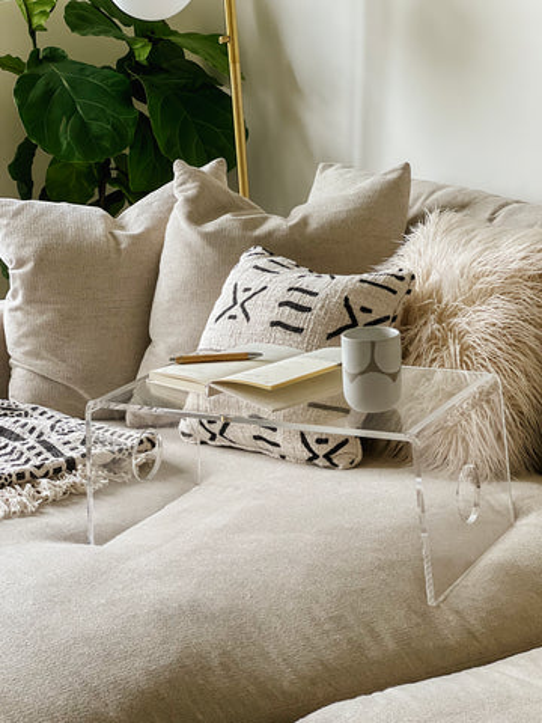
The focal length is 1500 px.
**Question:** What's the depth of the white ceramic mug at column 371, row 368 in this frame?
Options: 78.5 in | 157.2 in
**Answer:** 78.5 in

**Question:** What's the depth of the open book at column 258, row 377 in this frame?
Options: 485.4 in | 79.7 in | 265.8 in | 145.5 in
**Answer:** 79.7 in

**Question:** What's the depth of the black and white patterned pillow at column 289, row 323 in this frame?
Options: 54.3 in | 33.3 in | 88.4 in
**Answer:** 88.4 in

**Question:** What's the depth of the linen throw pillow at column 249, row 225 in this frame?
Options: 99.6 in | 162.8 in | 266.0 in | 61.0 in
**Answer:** 99.6 in

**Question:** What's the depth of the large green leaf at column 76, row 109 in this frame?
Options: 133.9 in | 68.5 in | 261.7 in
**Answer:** 133.9 in

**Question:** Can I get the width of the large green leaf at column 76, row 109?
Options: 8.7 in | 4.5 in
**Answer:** 8.7 in

